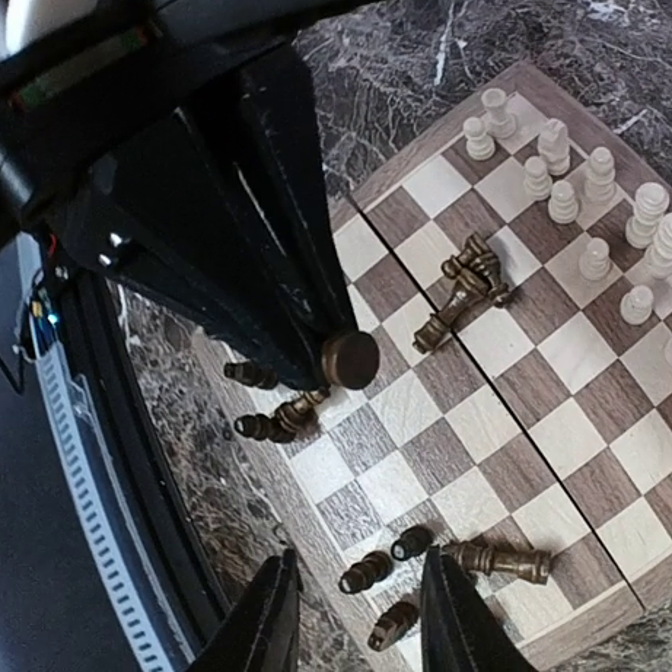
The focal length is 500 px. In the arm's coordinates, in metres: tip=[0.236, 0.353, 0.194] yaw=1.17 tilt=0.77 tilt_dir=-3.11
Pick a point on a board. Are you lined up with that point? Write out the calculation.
Board: at (541, 432)
Spot straight below the gripper: (479, 497)
Gap right in the image ~ 0.032 m
Gap up in the image ~ 0.032 m
Image right, in the arm's axes = (cos(yaw), sin(yaw)) = (cos(1.17), sin(1.17)) = (0.390, 0.921)
Image up, in the arm's axes = (-sin(yaw), cos(yaw)) = (-0.921, 0.390)
Move = gap right * image right + gap up * image up = 0.032 * (0.390, 0.921) + 0.032 * (-0.921, 0.390) = (-0.017, 0.042) m
New position = tip + move = (0.236, 0.353) + (-0.017, 0.042) = (0.219, 0.395) m
Length of the move = sqrt((-0.017)**2 + 0.042**2) = 0.045 m
Lined up (within 0.02 m)? 0.045 >= 0.02, so no
